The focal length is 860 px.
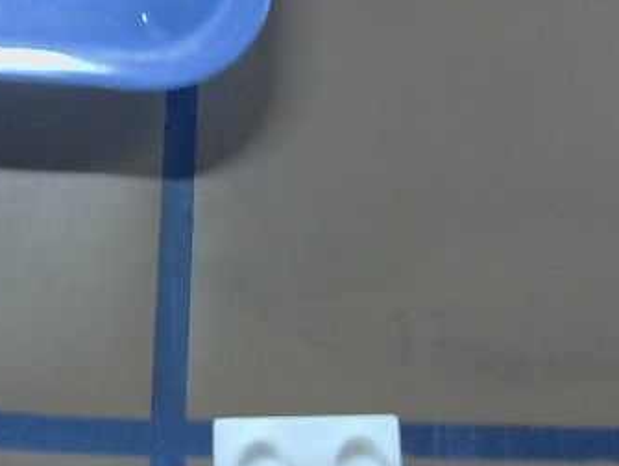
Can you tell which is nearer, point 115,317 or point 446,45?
point 115,317

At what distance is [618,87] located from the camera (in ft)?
0.979

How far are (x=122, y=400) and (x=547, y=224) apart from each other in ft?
0.468

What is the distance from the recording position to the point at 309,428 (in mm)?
151

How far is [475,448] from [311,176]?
0.095 meters

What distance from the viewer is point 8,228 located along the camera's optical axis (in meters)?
0.251

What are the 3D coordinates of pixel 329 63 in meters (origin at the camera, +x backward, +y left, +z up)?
(-0.285, -0.007, 0.056)

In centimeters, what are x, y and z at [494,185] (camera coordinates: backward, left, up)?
(-28.0, -5.9, 1.5)

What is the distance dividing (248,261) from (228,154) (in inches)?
1.39

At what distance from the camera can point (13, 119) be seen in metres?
0.262

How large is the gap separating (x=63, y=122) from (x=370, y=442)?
0.159 meters

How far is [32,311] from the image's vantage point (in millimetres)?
246

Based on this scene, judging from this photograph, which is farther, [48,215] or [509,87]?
[509,87]

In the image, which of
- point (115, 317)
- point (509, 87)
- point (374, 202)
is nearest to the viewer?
point (115, 317)

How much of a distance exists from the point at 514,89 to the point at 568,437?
0.113m

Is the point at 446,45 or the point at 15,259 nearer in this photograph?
the point at 15,259

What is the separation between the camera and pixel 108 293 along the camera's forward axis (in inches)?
9.85

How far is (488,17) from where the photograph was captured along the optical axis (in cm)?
30.0

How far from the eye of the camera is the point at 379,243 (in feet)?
0.881

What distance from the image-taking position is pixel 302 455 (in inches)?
5.86

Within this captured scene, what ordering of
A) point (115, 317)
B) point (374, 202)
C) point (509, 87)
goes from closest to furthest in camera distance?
point (115, 317) < point (374, 202) < point (509, 87)

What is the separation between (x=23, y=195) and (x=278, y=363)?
9.2cm

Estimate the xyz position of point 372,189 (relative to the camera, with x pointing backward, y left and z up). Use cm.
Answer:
(-27.3, -2.0, 1.4)
